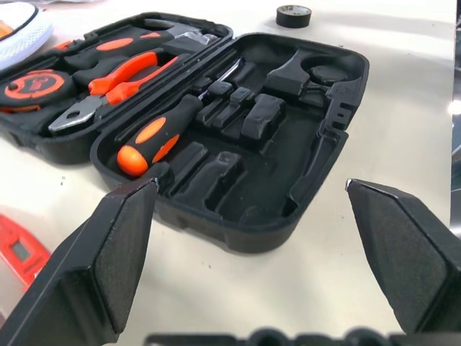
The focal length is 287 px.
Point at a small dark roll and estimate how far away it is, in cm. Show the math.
Position in the image: (294, 14)
Edges: (277, 15), (310, 18)
Apparent span = sqrt((310 - 277)**2 + (18 - 15)**2) = 33 px
Physical span ~ 4.7 cm
Depth = focal length * physical span / apparent span = 287 * 4.7 / 33 = 40.9 cm
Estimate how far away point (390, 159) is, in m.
0.214
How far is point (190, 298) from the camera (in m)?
0.147
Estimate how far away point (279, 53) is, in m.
0.306
